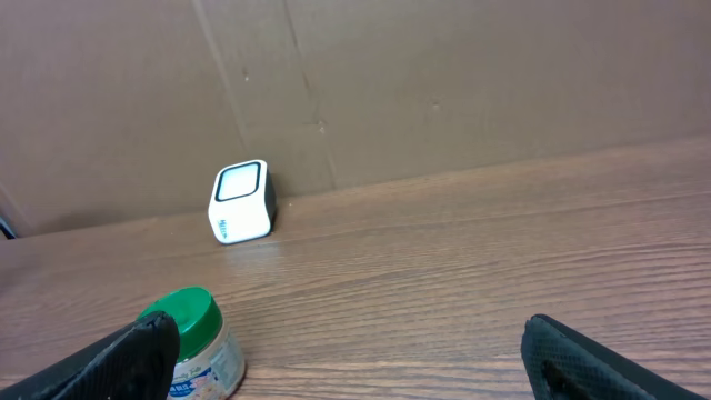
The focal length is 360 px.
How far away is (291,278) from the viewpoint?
0.440m

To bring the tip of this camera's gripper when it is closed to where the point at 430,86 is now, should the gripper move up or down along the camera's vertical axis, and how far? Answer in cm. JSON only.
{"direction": "up", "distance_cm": 20.7}

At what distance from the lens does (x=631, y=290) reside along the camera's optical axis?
0.306 metres

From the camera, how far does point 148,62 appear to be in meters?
0.604

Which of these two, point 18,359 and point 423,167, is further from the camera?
point 423,167

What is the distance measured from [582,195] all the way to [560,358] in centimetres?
45.0

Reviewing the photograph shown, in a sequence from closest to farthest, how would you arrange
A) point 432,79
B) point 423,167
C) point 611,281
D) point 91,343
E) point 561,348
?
1. point 561,348
2. point 611,281
3. point 91,343
4. point 432,79
5. point 423,167

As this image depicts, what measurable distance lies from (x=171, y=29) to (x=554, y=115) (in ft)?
2.010

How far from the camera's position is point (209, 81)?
602 mm

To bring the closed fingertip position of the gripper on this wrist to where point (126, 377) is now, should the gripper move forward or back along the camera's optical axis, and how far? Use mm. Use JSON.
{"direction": "back", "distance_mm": 20}

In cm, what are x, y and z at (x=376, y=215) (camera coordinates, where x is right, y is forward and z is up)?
(3.5, 53.4, -2.4)

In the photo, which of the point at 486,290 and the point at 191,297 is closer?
the point at 191,297

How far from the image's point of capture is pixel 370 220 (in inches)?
20.47

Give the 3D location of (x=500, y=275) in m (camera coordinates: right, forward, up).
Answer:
(0.149, 0.360, -0.077)

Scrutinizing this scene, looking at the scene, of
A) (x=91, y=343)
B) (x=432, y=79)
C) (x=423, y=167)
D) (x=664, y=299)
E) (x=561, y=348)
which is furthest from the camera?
(x=423, y=167)

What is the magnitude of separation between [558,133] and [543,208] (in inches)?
6.79

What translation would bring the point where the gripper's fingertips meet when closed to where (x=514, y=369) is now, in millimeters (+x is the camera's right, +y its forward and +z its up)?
(122, 173, -93)

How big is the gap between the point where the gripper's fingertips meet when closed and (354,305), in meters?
0.286

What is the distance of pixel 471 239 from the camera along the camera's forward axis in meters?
0.425

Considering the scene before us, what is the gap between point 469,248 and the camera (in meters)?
0.411

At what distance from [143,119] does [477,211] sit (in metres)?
0.599

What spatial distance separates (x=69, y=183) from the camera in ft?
2.484

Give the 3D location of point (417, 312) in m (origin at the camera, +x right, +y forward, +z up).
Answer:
(0.062, 0.342, -0.108)

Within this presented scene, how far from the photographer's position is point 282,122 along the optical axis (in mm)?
616

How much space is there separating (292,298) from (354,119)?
0.315 metres

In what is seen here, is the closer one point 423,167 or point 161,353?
point 161,353

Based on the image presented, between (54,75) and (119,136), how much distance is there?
0.473 feet
